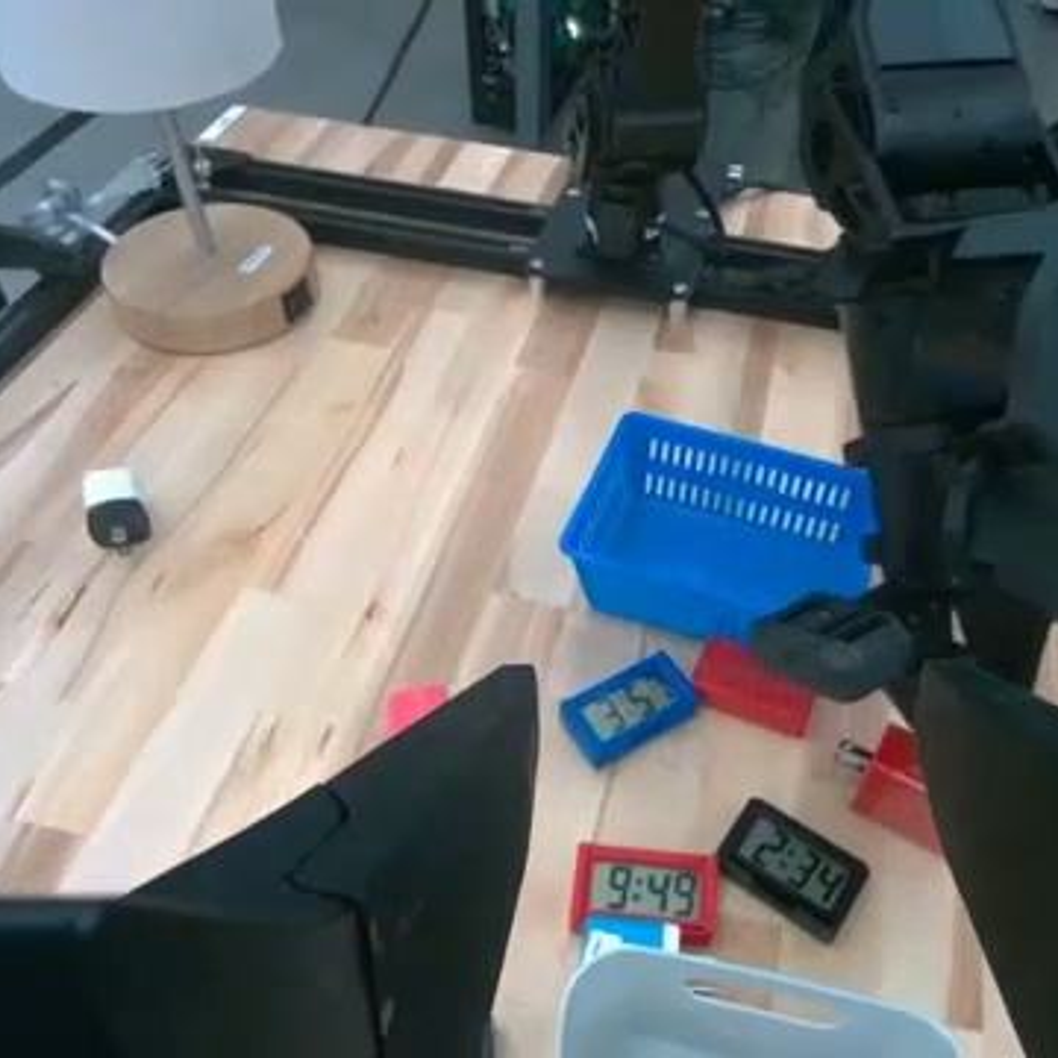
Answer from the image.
How wide does the black clock at pixel [800, 871] measure? Roughly is fine.
4 centimeters
How long is the black clock at pixel [800, 871] from one end to the other? Roughly is fine.
6 centimeters
